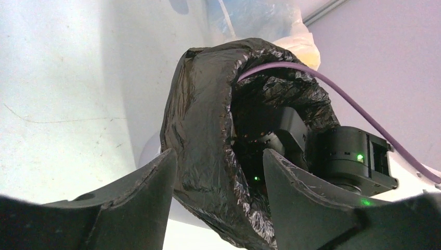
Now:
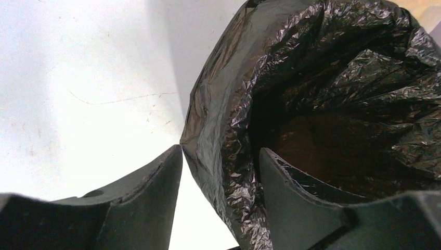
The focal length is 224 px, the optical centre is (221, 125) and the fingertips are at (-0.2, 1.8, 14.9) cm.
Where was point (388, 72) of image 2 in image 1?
[286, 89]
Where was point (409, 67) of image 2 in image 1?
[297, 85]
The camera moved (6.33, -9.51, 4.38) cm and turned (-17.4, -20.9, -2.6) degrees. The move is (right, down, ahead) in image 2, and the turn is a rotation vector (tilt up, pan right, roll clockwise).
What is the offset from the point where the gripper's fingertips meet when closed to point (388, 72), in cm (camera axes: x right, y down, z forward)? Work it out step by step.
Match in image 1: (286, 89)
Lens distortion: small
Without the rotation = (286, 89) rotated by (17.4, 20.9, 2.6) degrees = (410, 1)
Parallax in y = 1 − 72 = -71 px
Pixels from centre = 1 − 125 = -124 px
Depth = (focal length × move down − pixels from centre × move ahead) ÷ parallax = (224 × (-9.51) − (-124) × 4.38) ÷ (-71) = (-2130.24 − (-543.12)) ÷ (-71) = -1587.12 ÷ (-71) = 22.4 cm
Right of the camera ≈ 16.9 cm
Down from the camera ≈ -5.4 cm
Offset = (right, down, depth) − fingertips = (16.9, -5.4, 22.4) − (-0.2, 1.8, 14.9) = (17.1, -7.2, 7.5) cm
Between the fingers? no
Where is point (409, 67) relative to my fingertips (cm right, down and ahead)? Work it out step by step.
Match in image 1: (297, 85)
Lens distortion: small
Without the rotation = (297, 85) rotated by (17.4, 20.9, 2.6) degrees = (431, -6)
Parallax in y = -6 − 67 = -73 px
Pixels from centre = -6 − 125 = -131 px
Depth = (focal length × move down − pixels from centre × move ahead) ÷ parallax = (224 × (-9.51) − (-131) × 4.38) ÷ (-73) = (-2130.24 − (-573.78)) ÷ (-73) = -1556.46 ÷ (-73) = 21.3 cm
Right of the camera ≈ 18.1 cm
Down from the camera ≈ -5.6 cm
Offset = (right, down, depth) − fingertips = (18.1, -5.6, 21.3) − (-0.2, 1.8, 14.9) = (18.3, -7.4, 6.4) cm
Between the fingers? no
